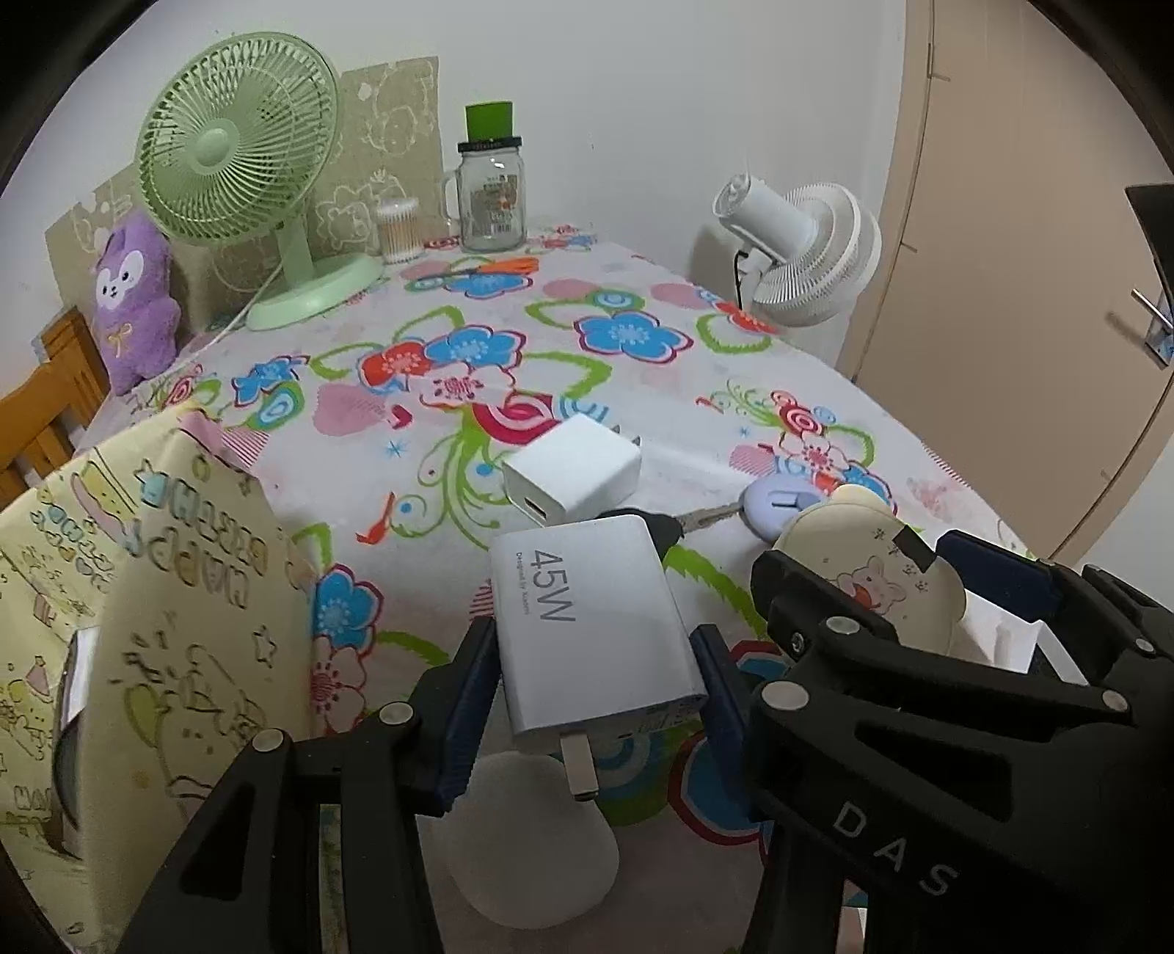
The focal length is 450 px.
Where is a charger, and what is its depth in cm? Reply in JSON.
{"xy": [596, 657], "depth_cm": 9.8}
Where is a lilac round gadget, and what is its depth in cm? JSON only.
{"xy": [772, 501], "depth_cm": 18.8}
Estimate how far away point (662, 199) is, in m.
0.62
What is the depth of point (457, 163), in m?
0.45
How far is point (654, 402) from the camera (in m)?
0.25
